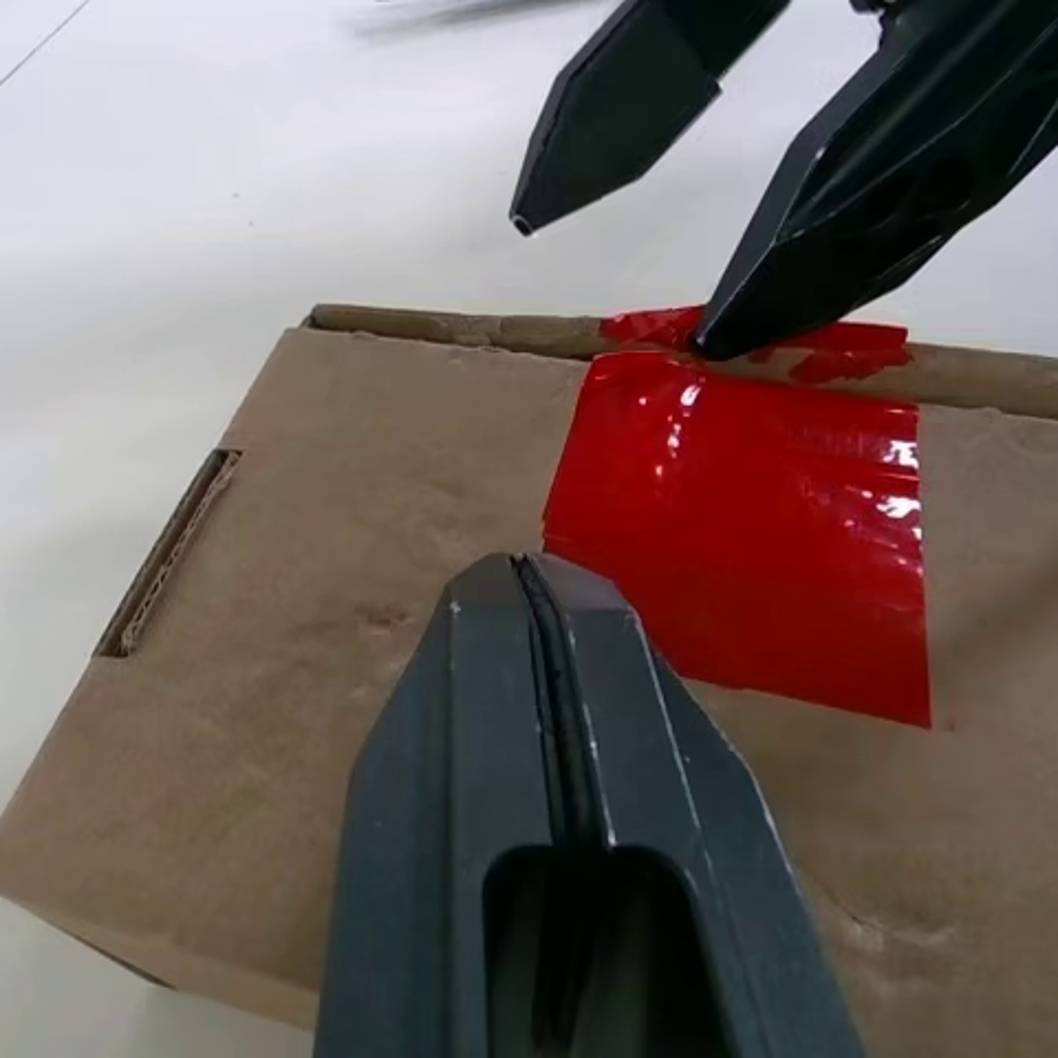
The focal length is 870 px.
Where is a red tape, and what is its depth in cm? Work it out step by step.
Location: (757, 530)
Edges: (552, 491), (921, 567)
Span in the image = √((921 − 552)² + (567 − 491)²) = 377 px
Actual span ≈ 4.7 cm
Distance = focal length × actual span ÷ span in the image = 870 × 4.7 ÷ 377 = 10.8 cm
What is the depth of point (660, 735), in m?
0.063
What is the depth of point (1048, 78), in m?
0.102
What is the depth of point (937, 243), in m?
0.120
